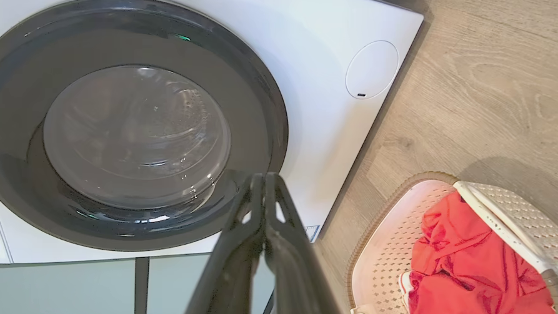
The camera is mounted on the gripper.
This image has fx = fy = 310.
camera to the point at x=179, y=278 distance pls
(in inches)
The depth is 30.7 inches.
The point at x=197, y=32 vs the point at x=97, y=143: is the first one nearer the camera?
Yes
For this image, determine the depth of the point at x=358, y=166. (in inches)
29.3 inches.
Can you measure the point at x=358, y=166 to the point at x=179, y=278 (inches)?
Approximately 20.6 inches.
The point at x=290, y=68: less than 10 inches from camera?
No
